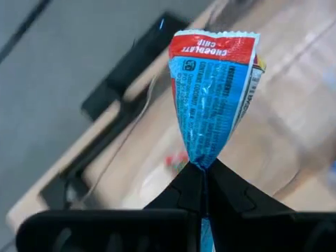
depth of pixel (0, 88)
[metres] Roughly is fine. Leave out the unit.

1.55

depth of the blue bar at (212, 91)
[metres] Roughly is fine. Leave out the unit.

0.08

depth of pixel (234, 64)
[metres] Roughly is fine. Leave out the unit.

0.08

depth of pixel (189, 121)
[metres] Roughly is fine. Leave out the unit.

0.09

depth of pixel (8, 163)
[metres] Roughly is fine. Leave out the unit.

1.49

